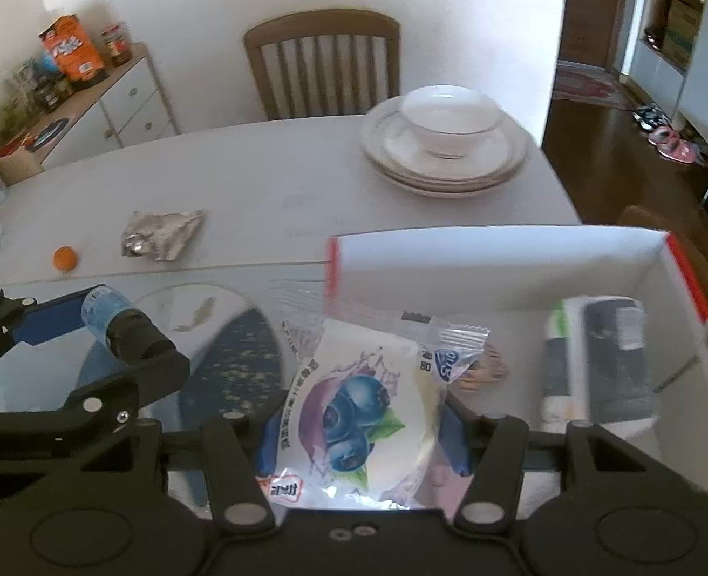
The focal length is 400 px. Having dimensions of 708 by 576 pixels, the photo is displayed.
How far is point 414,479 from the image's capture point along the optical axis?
107 millimetres

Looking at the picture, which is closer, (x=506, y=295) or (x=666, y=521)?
(x=666, y=521)

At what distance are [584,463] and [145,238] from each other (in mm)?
461

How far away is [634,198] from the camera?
4.824 feet

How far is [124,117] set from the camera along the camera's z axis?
3.202 feet

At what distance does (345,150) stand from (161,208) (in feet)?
0.866

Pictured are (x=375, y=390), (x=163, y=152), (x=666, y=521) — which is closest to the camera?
(x=666, y=521)

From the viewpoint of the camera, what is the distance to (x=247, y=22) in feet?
3.191

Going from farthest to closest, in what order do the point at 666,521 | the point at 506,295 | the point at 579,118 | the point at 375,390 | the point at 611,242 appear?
1. the point at 579,118
2. the point at 506,295
3. the point at 611,242
4. the point at 375,390
5. the point at 666,521

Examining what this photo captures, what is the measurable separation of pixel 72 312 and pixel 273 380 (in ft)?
0.668

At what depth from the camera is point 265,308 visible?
384 mm

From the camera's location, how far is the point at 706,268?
31.0cm

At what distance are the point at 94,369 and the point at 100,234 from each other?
0.229m

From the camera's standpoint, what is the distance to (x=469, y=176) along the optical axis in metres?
0.413

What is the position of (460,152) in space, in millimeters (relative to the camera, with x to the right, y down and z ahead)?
(117, -152, 419)

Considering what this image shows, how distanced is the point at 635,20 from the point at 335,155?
2.758m

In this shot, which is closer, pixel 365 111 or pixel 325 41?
pixel 325 41

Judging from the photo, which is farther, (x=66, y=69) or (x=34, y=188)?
(x=66, y=69)

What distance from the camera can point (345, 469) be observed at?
4.12 inches

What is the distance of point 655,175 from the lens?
1556mm

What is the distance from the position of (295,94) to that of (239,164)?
740mm

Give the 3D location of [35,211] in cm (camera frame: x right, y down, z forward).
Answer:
(-61.1, -15.5, 58.2)

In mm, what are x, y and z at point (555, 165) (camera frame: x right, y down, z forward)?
(923, -574, 1630)
